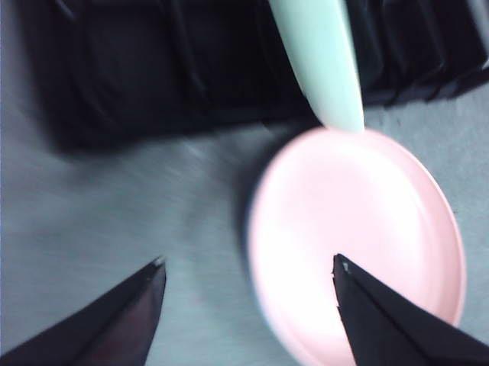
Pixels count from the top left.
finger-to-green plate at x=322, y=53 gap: 11.0 centimetres
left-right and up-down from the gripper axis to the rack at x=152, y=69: left 7.7 centimetres / up 6.0 centimetres
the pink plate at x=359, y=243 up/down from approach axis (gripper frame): down 8.7 centimetres
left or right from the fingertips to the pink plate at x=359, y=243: right
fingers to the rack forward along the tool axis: 18.0 centimetres
